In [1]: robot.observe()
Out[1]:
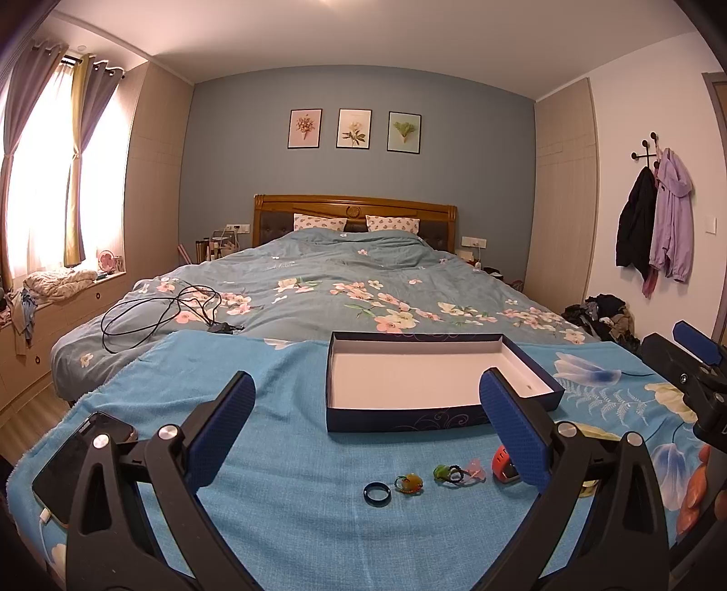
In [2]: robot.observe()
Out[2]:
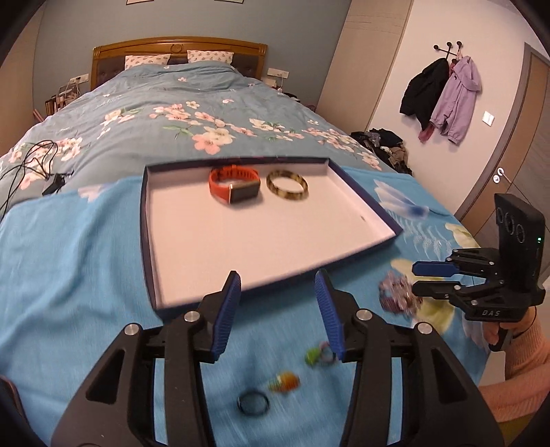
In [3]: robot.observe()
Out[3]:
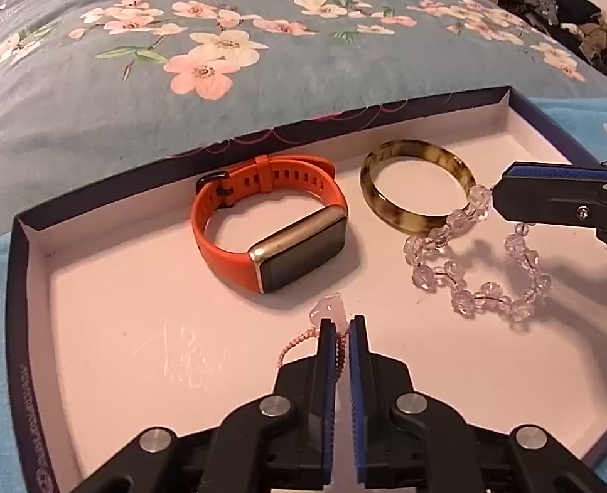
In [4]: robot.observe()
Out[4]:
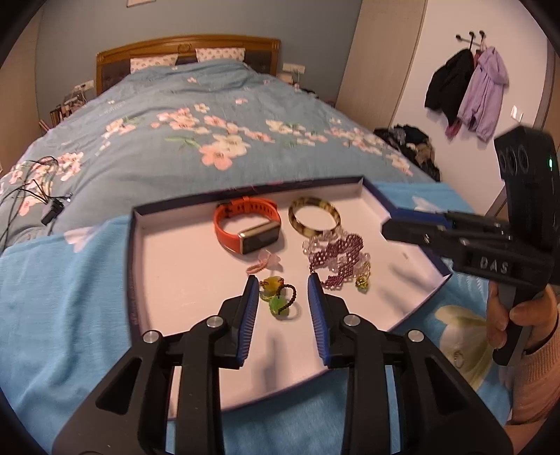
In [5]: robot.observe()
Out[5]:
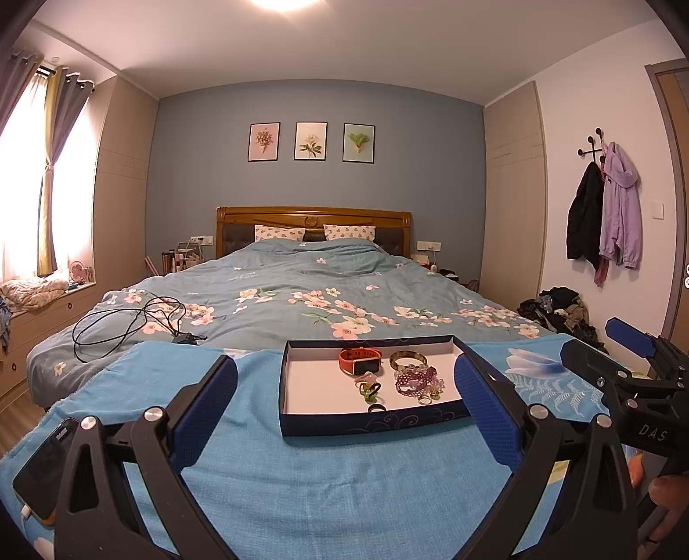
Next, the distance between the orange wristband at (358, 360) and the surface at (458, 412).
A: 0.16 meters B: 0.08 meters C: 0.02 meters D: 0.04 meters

A

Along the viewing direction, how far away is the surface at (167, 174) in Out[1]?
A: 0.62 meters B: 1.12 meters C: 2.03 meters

C

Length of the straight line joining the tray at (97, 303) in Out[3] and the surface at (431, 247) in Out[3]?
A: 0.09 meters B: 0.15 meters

B

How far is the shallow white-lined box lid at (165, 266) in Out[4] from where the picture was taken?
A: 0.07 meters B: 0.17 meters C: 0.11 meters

B

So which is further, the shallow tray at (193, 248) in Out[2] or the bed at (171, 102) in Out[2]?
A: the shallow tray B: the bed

B

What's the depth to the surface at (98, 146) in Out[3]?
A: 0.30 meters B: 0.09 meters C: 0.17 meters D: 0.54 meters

A

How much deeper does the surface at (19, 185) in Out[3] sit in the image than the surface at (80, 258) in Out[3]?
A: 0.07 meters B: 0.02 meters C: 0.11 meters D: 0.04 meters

C

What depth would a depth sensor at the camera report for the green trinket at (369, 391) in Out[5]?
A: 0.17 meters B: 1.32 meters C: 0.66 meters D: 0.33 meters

D

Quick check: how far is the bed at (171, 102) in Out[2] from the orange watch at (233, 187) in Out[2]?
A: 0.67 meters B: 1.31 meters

A

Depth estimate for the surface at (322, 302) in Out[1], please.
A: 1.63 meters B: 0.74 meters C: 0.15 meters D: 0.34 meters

B

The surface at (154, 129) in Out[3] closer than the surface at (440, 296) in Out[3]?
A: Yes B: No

B

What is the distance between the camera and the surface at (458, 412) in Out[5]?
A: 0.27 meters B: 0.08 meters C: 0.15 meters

A

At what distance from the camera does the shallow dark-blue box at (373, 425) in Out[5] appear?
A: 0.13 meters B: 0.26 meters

B

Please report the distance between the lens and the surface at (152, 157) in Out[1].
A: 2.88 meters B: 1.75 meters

B

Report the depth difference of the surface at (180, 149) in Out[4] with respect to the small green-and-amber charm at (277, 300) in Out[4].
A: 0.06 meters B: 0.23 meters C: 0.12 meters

B

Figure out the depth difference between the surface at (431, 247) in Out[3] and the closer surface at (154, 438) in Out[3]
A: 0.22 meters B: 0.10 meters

B

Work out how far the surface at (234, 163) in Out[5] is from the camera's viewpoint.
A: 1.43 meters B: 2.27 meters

B

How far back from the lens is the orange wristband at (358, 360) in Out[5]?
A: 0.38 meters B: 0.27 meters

A

